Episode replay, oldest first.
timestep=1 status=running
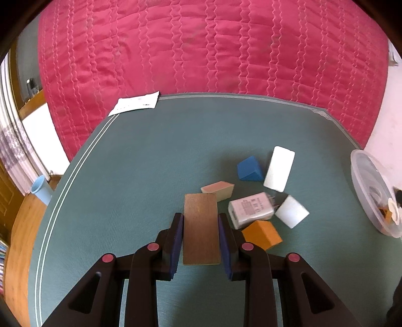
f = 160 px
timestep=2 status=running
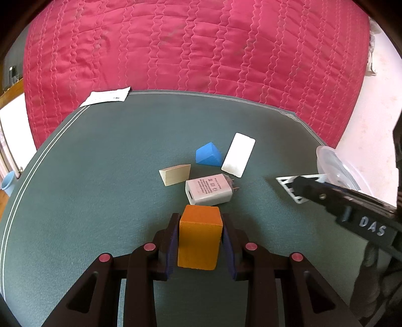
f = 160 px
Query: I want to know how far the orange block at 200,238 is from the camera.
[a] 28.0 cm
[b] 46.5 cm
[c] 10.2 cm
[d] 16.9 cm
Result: c
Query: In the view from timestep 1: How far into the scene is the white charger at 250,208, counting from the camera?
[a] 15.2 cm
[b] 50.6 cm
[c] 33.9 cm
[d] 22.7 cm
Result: a
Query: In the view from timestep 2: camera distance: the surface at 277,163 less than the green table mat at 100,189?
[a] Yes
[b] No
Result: b
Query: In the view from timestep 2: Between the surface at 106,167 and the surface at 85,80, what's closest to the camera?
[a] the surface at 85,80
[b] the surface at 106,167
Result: b
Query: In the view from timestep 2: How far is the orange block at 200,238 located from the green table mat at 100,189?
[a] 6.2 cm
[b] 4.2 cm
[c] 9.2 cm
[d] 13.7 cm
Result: d
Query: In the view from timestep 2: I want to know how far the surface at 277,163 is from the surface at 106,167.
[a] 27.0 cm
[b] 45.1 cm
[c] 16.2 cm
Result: a
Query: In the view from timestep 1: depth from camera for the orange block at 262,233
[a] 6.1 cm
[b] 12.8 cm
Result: b
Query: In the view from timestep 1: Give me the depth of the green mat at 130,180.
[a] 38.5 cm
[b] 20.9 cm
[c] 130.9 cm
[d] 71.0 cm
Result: b
